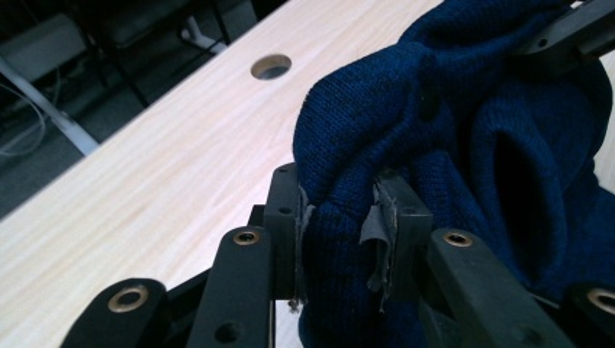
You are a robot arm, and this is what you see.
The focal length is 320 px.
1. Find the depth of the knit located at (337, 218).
about 3.3 in
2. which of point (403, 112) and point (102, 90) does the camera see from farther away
point (102, 90)
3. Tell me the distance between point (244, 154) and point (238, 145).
about 0.5 in
